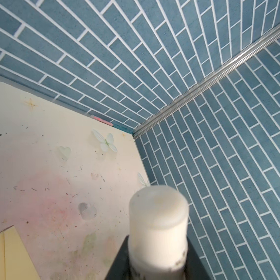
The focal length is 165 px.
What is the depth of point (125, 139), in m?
0.743
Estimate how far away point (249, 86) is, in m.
0.669
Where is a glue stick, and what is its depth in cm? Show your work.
Location: (159, 215)
Edges: (129, 231), (186, 233)
Size in the image = √((186 - 129)² + (233 - 231)²) = 57 px
Actual size ≈ 2.2 cm
Distance = focal length · actual size / size in the image = 165 · 2.2 / 57 = 6.4 cm
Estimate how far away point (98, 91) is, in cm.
56.6
